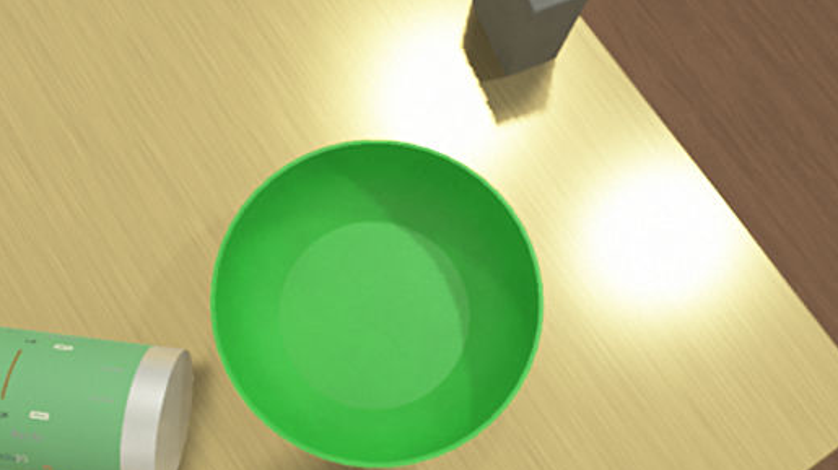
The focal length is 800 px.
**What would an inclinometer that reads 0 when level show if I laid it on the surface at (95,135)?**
0 degrees

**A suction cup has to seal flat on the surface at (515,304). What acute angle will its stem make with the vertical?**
63 degrees

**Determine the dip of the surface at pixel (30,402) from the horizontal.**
0 degrees

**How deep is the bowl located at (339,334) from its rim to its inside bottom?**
5.0 cm

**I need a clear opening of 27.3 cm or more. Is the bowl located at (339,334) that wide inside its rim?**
no

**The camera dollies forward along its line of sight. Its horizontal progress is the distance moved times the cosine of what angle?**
74 degrees

